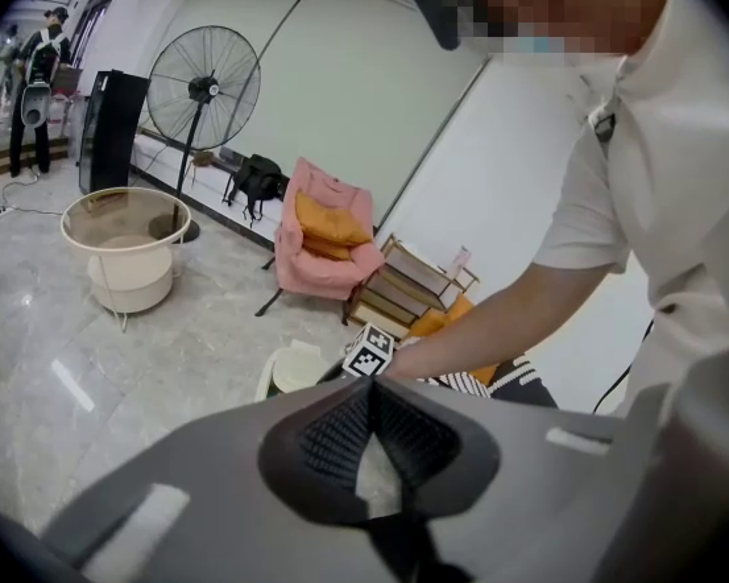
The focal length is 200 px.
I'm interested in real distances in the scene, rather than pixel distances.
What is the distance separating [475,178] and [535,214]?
25.97 inches

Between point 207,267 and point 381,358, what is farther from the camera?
point 207,267

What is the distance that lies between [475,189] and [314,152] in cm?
134.5

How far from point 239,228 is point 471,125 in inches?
84.05

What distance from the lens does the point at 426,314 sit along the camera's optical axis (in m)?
1.176

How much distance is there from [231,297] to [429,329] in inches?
47.81

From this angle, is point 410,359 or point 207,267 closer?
point 410,359

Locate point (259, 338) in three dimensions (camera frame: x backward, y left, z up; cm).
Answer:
(-101.1, 57.8, -26.3)

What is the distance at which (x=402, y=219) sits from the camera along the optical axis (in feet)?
4.861

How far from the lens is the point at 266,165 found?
1.362m

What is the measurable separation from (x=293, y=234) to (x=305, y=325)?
625mm

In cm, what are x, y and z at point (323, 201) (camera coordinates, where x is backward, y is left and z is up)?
(-131.8, 29.2, 64.3)

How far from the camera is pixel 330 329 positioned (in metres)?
1.372

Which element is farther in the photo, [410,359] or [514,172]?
[514,172]

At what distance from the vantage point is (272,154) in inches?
56.45

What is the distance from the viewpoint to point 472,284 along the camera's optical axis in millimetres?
1414

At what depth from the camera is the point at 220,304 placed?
3.344ft

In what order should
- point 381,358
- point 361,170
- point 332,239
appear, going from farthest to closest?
point 361,170 → point 332,239 → point 381,358

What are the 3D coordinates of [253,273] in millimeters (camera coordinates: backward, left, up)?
(-1373, 829, 127)

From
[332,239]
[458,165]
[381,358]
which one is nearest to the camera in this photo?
[381,358]

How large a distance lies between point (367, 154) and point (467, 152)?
79.4 centimetres

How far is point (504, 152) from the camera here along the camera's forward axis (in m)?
1.157

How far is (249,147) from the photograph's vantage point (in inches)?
54.98
